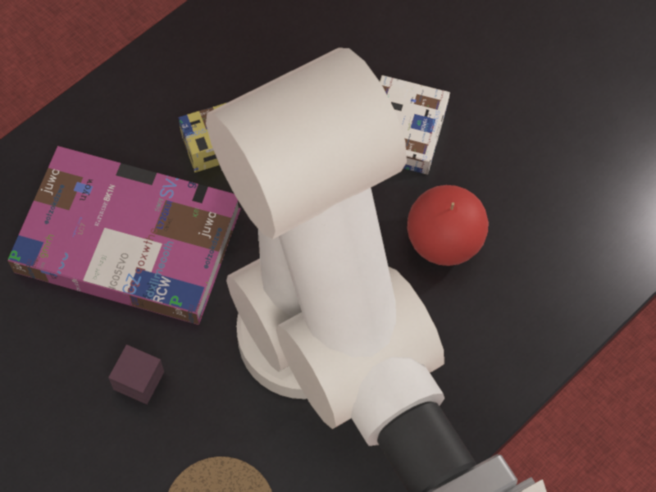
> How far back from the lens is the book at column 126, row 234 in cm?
117.3
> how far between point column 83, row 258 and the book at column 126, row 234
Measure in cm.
4.6
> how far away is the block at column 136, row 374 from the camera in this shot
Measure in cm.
111.0
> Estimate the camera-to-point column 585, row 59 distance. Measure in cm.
130.0
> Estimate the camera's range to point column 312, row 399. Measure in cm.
100.2
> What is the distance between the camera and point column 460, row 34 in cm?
131.0
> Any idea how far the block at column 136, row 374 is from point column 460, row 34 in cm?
49.7
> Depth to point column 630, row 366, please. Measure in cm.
215.4
